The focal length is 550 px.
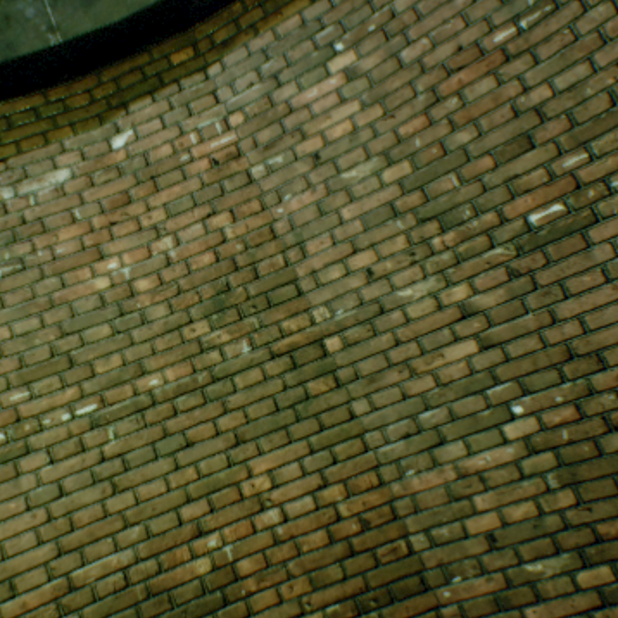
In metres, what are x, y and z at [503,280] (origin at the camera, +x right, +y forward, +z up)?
(0.95, 2.99, 0.15)

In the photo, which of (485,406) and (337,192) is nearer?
(485,406)

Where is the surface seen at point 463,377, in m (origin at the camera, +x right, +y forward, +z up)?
(0.76, 3.01, -0.35)

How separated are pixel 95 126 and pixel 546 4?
2510mm

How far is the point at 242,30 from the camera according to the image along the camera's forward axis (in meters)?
3.34

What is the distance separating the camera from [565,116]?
2.90 metres

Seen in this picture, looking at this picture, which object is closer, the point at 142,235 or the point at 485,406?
the point at 485,406

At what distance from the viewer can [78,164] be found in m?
3.20

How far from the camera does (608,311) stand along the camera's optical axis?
285 cm

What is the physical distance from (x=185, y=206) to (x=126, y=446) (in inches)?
56.1

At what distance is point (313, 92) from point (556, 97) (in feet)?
4.04

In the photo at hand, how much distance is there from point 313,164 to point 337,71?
0.55 meters

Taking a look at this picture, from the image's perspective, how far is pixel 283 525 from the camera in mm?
2969

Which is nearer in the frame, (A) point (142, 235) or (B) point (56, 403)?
(B) point (56, 403)

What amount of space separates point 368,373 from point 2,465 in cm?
201

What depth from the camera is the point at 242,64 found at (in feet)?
10.9

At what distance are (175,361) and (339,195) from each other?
1319mm

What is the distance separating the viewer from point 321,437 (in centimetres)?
305

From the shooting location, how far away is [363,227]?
314 cm

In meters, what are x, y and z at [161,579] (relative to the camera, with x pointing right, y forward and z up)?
(-0.79, 2.81, -1.41)

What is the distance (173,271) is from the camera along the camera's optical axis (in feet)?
10.4
